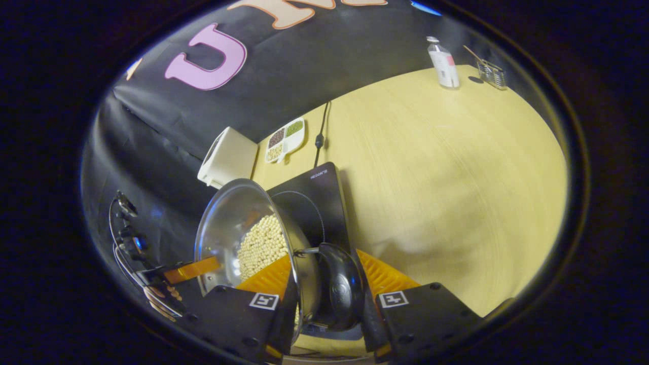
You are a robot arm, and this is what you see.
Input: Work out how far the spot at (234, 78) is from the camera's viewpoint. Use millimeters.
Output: ~332 mm.
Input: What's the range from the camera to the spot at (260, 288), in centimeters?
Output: ~7.4 cm.
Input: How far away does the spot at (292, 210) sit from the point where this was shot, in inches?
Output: ~10.7 in.
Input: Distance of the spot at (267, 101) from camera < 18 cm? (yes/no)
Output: No.
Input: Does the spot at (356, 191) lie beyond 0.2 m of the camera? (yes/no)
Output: Yes.
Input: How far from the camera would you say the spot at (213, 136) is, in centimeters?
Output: ~49.6 cm.
